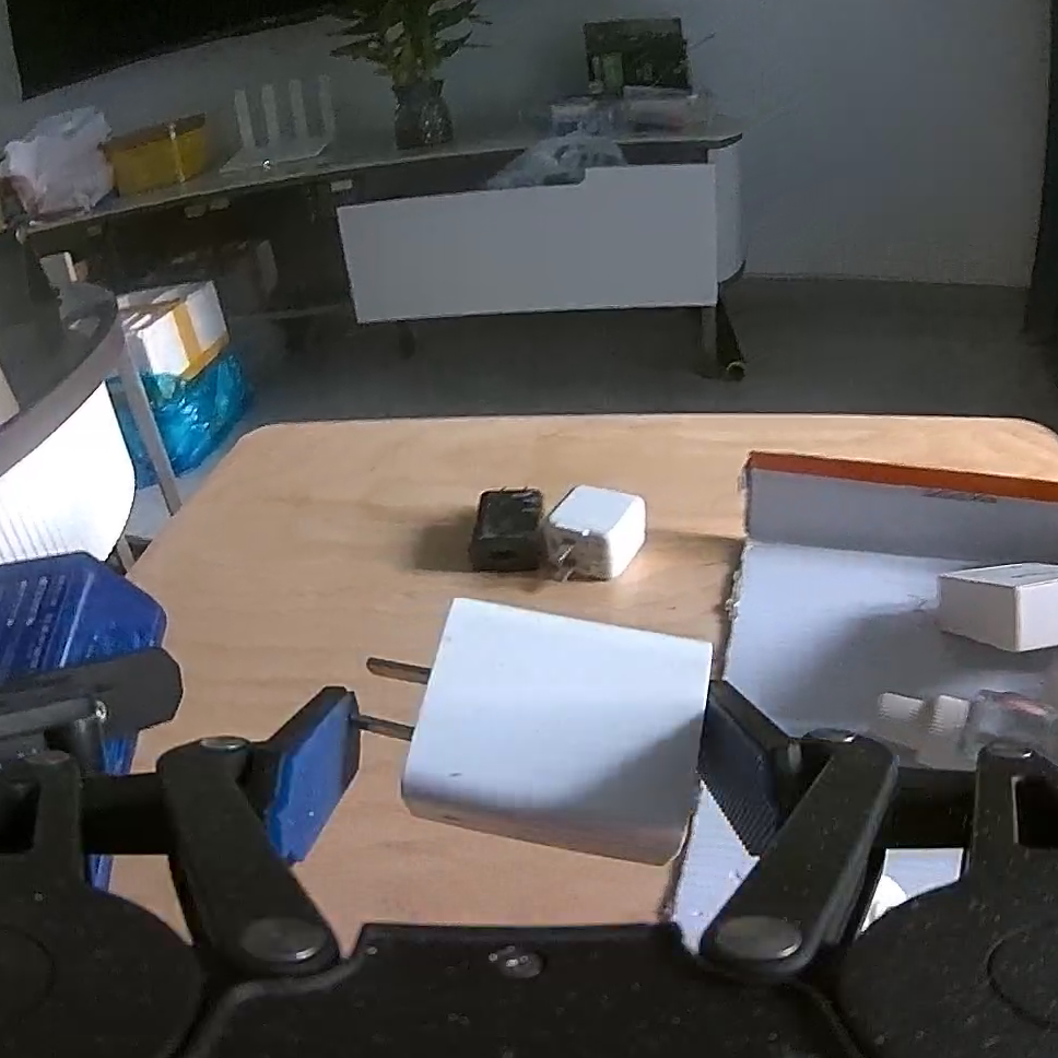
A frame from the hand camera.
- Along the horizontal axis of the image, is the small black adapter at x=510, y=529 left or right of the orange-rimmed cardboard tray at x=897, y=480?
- Left
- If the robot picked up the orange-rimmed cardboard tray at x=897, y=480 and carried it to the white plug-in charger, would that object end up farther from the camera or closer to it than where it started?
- Closer
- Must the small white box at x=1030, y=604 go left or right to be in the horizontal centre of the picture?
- Left
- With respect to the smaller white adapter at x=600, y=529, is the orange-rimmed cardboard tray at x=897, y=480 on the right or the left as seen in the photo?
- Right
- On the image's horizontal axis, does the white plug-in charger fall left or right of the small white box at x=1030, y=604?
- Left
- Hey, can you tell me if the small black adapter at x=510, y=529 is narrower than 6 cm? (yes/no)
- Yes
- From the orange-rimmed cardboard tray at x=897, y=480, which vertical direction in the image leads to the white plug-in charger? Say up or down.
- Down
